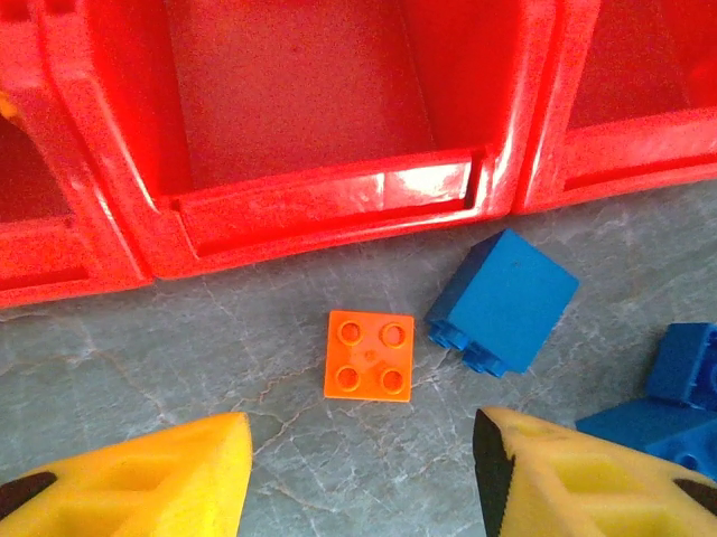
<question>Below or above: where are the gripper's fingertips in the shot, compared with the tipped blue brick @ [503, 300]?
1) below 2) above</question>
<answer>1)</answer>
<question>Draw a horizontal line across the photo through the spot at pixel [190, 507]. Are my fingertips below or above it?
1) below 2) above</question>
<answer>2)</answer>
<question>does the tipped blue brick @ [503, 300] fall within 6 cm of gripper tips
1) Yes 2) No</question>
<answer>2)</answer>
